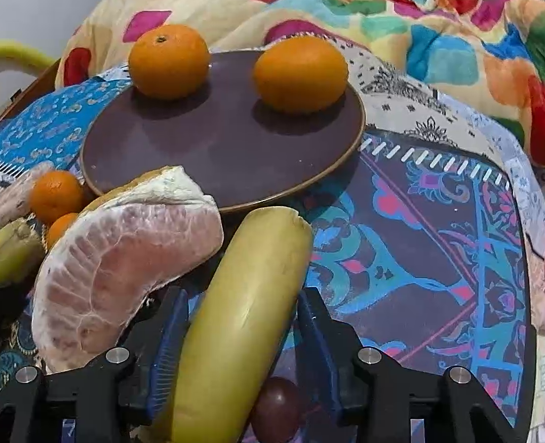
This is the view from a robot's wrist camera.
Input: the spot at x=48, y=256 vs the spot at x=418, y=175, which is further away
Tell me briefly.
Output: I'd go with the spot at x=418, y=175.
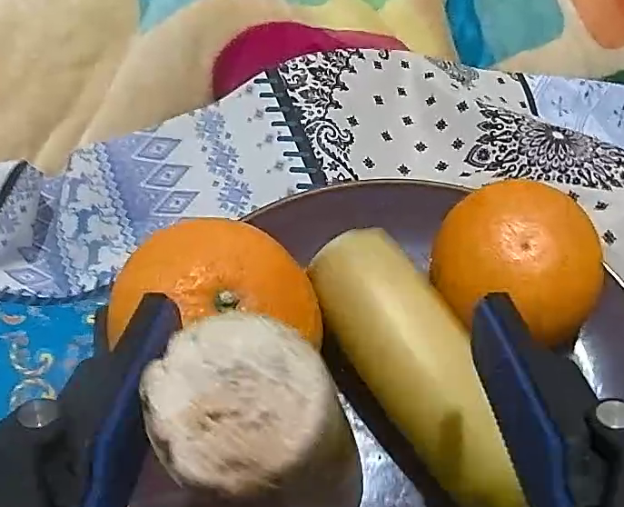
Input: the spot at x=493, y=2 vs the spot at x=302, y=43, which is further away
Tell me briefly.
Output: I'd go with the spot at x=493, y=2.
